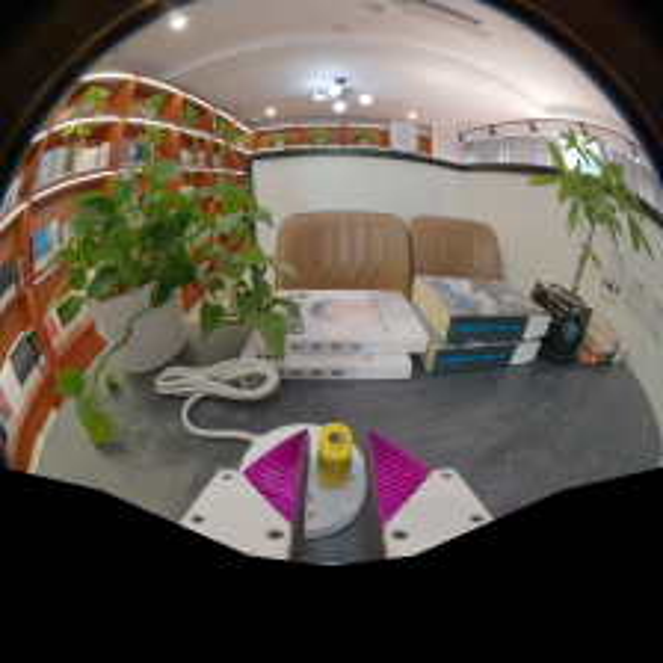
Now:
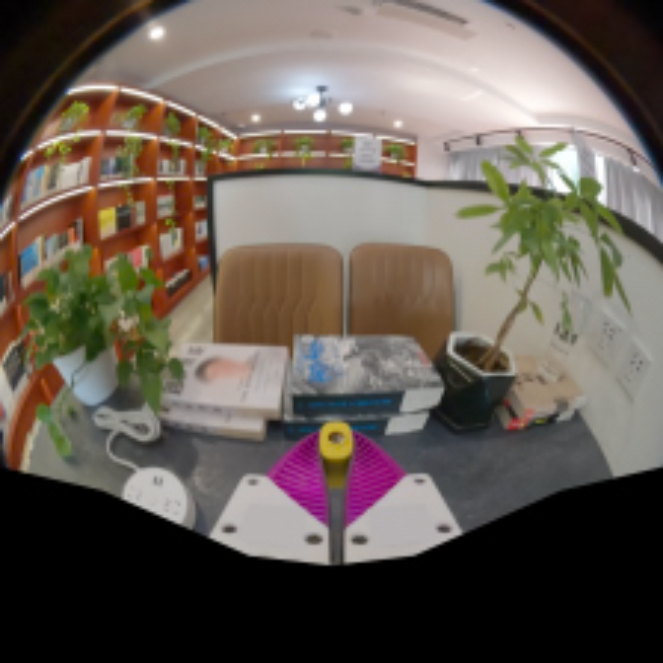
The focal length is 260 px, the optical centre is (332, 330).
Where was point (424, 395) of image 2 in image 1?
[539, 322]
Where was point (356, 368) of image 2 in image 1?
[486, 299]
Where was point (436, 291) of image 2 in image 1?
[485, 263]
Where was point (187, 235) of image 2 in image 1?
hidden
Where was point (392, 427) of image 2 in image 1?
[517, 355]
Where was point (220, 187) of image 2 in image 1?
[259, 167]
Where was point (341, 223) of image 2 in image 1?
[384, 202]
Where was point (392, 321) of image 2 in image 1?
hidden
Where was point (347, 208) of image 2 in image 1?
[389, 188]
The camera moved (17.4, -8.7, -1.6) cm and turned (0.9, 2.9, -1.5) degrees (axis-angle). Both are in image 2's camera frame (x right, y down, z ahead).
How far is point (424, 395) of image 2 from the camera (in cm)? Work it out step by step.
Same point in image 1: (539, 322)
Lens distortion: too large to triangulate
Depth ≈ 32.7 cm
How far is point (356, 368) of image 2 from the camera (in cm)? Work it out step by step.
Same point in image 1: (486, 299)
Lens distortion: too large to triangulate
Depth ≈ 35.3 cm
